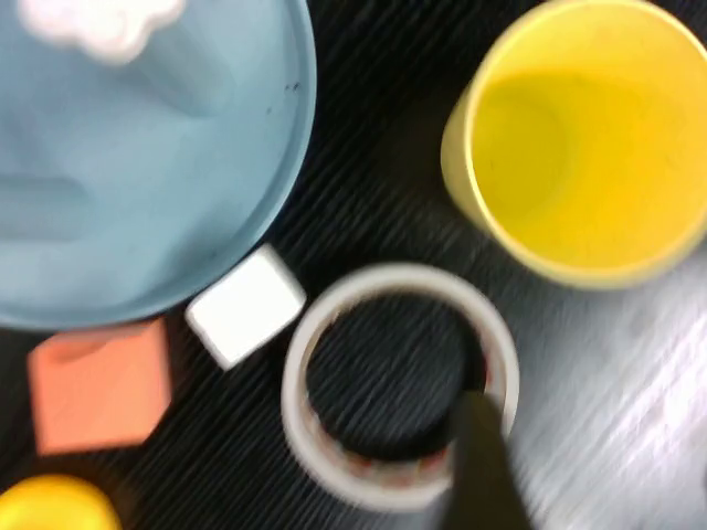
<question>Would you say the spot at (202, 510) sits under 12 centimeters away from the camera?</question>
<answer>No.</answer>
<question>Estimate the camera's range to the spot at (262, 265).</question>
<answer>24.4 centimeters.</answer>
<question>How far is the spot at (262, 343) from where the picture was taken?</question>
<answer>24.9 centimeters.</answer>
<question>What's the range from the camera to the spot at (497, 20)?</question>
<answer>26.2 centimeters.</answer>
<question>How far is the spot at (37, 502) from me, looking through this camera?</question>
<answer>25.0 centimeters.</answer>
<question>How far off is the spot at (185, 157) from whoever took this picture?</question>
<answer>25.4 centimeters.</answer>
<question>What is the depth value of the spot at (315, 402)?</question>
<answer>26.9 centimeters.</answer>
